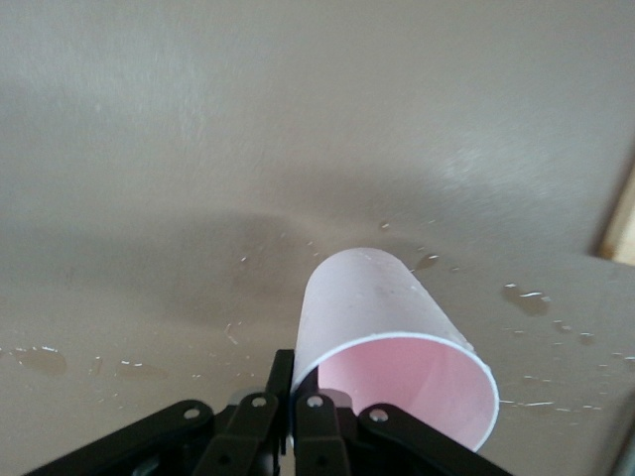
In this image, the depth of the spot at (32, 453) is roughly 29.9cm.
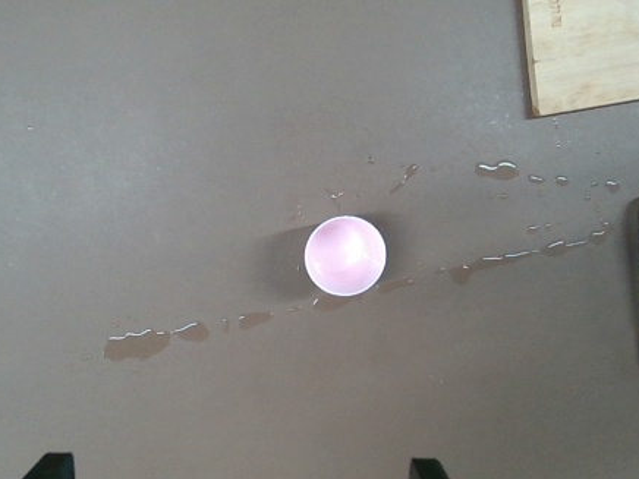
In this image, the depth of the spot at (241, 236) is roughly 61.6cm.
